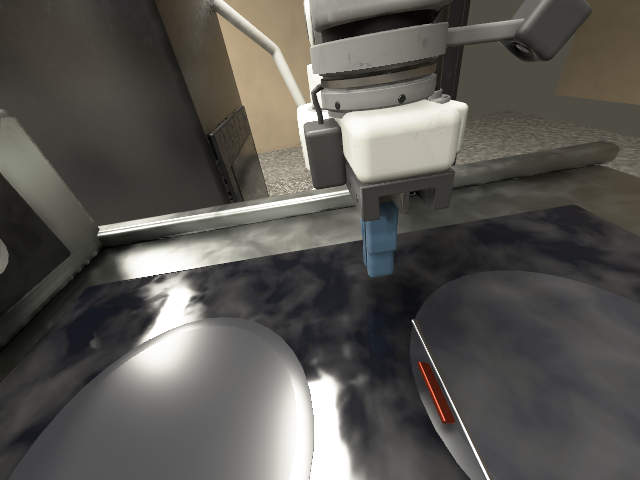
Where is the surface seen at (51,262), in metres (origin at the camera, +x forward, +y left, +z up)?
(0.296, 0.309, -0.026)

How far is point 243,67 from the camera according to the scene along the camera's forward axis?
3538mm

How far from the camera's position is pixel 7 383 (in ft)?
0.687

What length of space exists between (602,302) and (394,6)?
243 mm

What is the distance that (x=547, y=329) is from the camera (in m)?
0.180

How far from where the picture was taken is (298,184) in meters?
2.907

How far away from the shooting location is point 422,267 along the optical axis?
9.89 inches

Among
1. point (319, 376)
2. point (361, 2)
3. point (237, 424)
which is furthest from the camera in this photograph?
point (319, 376)

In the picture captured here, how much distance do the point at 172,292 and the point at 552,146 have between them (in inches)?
150.51

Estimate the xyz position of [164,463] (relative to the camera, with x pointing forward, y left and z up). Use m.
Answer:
(0.147, 0.089, -0.128)

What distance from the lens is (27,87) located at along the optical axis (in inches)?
32.22

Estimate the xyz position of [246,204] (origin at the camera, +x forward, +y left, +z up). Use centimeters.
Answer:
(38.9, 11.1, 5.4)

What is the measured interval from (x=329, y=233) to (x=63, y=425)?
0.944 ft

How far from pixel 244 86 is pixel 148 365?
4.252 meters

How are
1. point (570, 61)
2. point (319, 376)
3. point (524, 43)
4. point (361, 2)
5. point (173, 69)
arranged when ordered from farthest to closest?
point (570, 61)
point (173, 69)
point (319, 376)
point (524, 43)
point (361, 2)

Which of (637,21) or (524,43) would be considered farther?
(637,21)

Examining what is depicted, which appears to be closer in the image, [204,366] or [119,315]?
[204,366]

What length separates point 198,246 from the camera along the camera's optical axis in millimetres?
368

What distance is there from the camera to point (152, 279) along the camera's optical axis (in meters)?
0.295

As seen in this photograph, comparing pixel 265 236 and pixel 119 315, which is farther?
pixel 265 236

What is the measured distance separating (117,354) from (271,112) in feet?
13.850

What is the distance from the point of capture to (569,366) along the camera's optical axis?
0.522 feet

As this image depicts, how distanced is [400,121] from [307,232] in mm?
258
